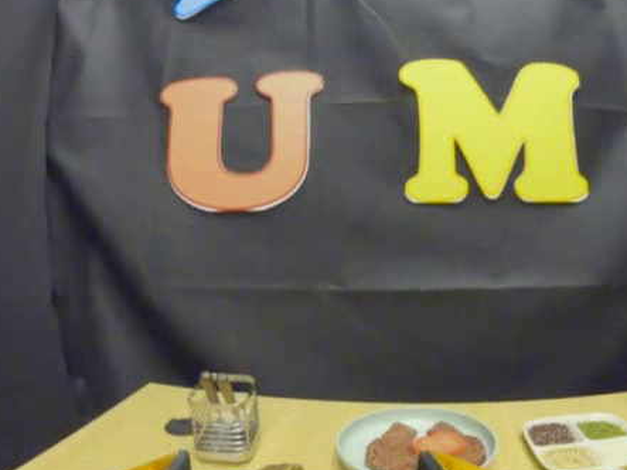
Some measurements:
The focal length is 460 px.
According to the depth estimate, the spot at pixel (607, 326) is 72.8 cm from the camera.
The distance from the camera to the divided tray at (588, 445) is 43.4 cm.
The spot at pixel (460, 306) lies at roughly 77.9 cm from the camera.
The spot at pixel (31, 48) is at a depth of 74.2 cm.
